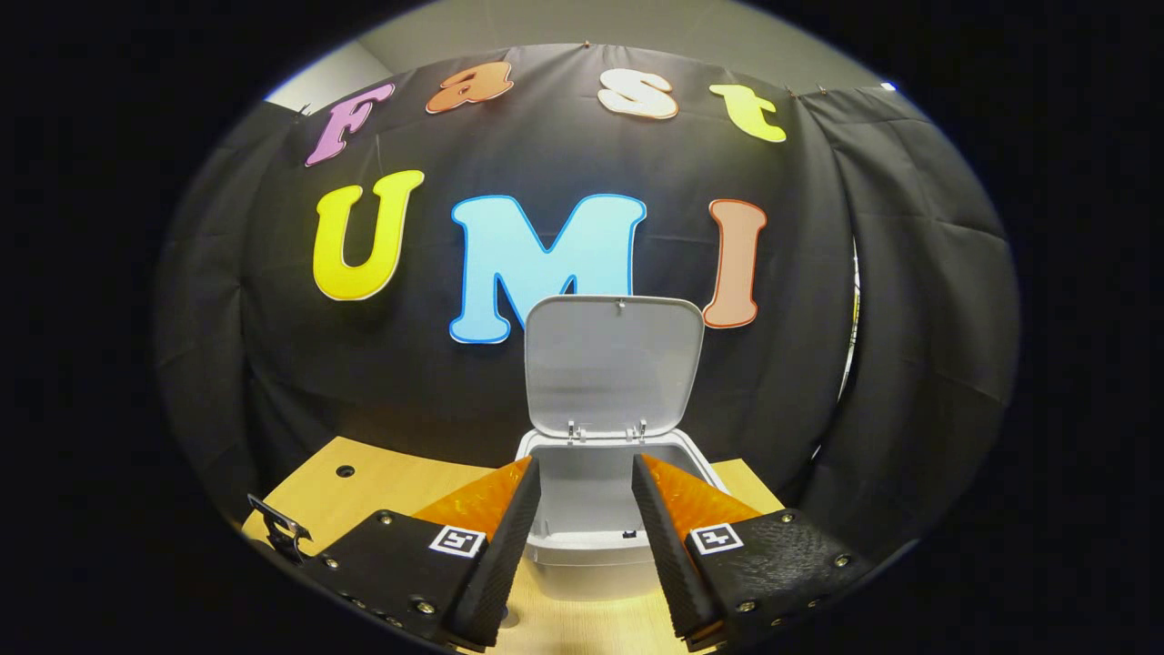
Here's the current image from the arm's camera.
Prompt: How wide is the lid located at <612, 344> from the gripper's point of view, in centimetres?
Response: 18.8 cm

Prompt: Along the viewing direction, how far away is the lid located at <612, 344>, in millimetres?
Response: 298 mm

